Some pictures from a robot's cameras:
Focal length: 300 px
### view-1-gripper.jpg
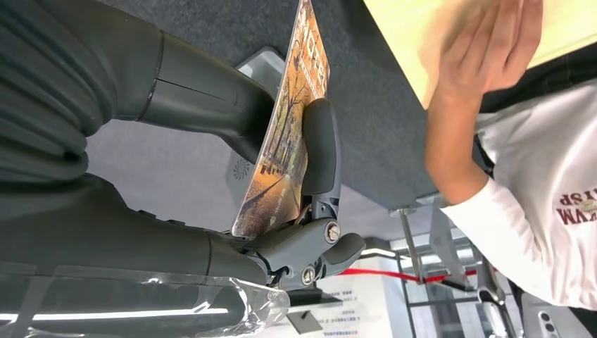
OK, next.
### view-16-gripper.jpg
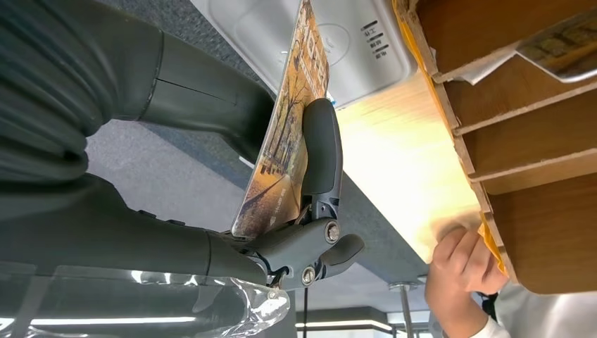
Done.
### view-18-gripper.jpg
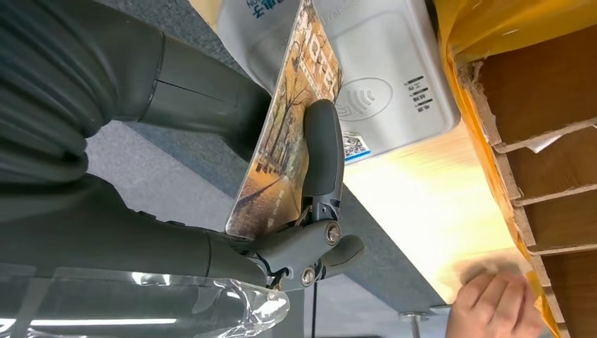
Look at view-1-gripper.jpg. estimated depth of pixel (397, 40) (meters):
0.410
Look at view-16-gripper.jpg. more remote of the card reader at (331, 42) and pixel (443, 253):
pixel (443, 253)
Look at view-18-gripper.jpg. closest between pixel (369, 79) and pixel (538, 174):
pixel (538, 174)
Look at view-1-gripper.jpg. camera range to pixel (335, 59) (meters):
1.484
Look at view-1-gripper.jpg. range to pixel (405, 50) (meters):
0.425
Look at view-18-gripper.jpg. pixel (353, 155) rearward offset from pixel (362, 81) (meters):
0.042
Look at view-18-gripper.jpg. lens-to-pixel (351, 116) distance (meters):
0.181
